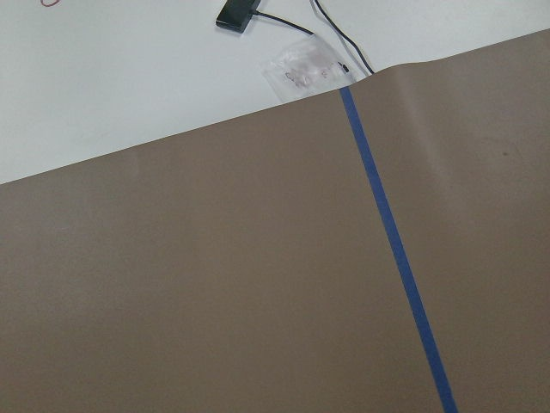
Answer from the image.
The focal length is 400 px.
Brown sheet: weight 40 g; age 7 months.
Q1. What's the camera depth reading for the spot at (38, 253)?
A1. 417 mm.

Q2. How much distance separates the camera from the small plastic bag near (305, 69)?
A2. 547 mm.

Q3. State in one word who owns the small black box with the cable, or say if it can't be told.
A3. Unknown

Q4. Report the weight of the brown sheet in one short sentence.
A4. The brown sheet weighs 40 g.

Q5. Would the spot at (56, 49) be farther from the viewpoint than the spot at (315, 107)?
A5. Yep.

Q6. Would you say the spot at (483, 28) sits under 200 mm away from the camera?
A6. Nope.

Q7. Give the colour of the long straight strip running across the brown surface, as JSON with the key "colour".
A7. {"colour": "blue"}

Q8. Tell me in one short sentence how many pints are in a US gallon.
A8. There are 8 pints in a US gallon.

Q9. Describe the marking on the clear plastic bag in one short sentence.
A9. The clear bag has some faint reddish printing on it.

